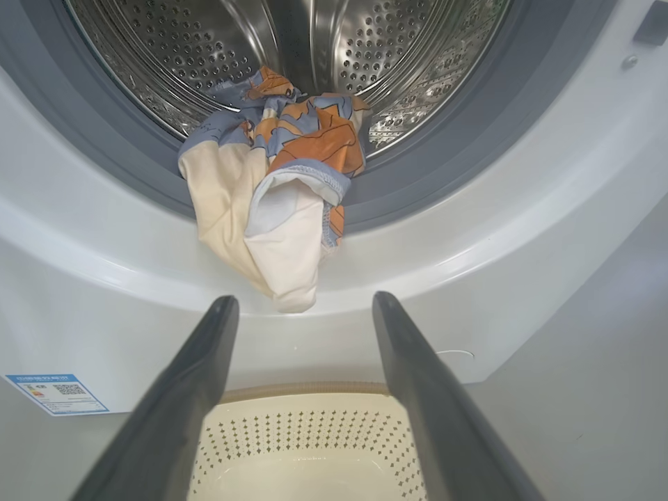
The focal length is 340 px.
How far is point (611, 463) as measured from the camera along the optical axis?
45.6 cm

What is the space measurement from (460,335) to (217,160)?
300 millimetres

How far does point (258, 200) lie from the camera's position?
0.21 metres

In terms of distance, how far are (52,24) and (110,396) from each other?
0.37m

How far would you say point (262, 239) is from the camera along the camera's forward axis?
212 millimetres

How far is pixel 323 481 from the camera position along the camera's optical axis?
40.3cm

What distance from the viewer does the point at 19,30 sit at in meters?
0.14

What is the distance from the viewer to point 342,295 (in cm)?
30.7

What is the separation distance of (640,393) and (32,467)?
845 mm

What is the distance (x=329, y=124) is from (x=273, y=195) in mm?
107

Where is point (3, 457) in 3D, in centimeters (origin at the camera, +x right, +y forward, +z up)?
(-38.8, 36.2, -24.5)

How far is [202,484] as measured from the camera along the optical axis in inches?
14.60

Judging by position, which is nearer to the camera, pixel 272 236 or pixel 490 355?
pixel 272 236

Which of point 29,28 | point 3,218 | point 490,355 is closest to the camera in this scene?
point 29,28

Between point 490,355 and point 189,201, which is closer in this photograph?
point 189,201

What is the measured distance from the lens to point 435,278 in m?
0.30

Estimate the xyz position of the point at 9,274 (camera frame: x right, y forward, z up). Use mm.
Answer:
(-226, 217, -17)

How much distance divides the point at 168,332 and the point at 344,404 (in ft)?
0.63

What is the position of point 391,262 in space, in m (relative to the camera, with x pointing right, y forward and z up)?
(0.048, 0.293, -0.011)

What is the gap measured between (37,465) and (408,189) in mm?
510

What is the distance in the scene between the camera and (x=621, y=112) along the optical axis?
0.22m

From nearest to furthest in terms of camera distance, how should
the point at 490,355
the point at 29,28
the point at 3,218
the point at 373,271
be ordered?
the point at 29,28 < the point at 3,218 < the point at 373,271 < the point at 490,355

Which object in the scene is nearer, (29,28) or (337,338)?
(29,28)
